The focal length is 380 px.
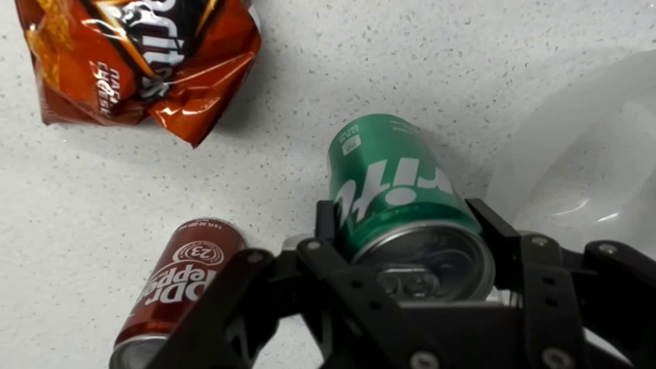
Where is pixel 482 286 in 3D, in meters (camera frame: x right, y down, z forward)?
(0.056, 0.037, 0.137)

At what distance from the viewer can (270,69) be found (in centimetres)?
22.5

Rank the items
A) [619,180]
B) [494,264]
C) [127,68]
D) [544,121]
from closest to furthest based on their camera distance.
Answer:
[494,264] → [127,68] → [544,121] → [619,180]

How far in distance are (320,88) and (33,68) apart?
169 mm

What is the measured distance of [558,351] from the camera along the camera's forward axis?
0.073 metres

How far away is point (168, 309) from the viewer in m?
0.200

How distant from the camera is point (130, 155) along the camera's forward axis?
249 millimetres

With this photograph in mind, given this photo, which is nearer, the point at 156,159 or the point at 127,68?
the point at 127,68

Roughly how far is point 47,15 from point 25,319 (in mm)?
267

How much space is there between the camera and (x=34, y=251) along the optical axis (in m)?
0.283

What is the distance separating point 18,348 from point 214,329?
1.192 feet

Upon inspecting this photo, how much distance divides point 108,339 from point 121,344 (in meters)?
0.173

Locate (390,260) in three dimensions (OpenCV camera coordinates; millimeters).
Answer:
(21, 26, 130)

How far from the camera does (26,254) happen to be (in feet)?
0.931

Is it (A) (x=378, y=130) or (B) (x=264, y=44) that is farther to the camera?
(B) (x=264, y=44)

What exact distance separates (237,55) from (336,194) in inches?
3.45

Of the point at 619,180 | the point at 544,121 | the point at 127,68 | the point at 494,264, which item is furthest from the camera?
the point at 619,180

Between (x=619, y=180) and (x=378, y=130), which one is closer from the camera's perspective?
(x=378, y=130)

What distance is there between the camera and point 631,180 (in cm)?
26.7

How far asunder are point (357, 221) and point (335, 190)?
0.118 ft

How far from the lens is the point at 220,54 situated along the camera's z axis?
0.183m

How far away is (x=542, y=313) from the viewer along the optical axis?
86 millimetres

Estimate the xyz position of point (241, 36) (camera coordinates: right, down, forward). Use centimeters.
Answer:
(-4.3, -7.2, 18.1)
